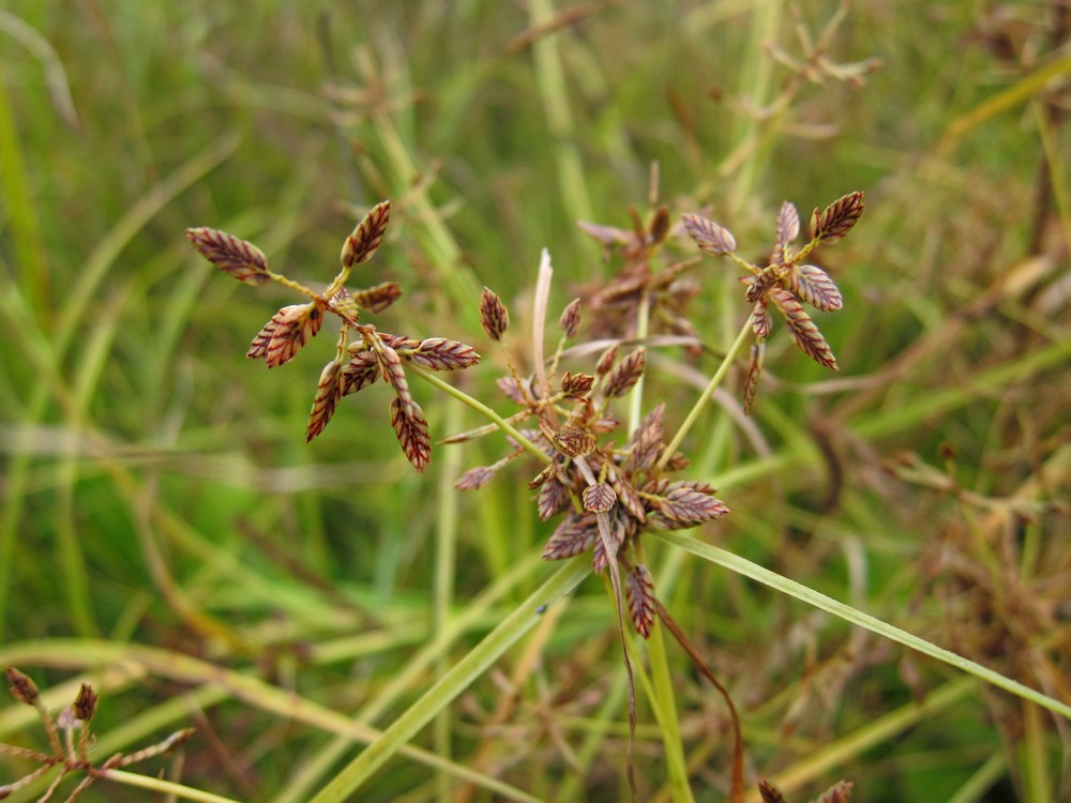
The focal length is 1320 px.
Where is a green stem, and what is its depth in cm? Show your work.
Location: (705, 395)
Edges: (659, 469), (750, 318)
Apparent size = √((750 − 659)² + (469 − 318)²) = 176 px
Physical size ≈ 1.6 cm
Depth = focal length × physical size / apparent size = 1320 × 1.6 / 176 = 12.0 cm
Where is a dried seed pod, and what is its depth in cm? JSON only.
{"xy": [230, 255], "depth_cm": 10.3}
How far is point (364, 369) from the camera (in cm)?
10.8
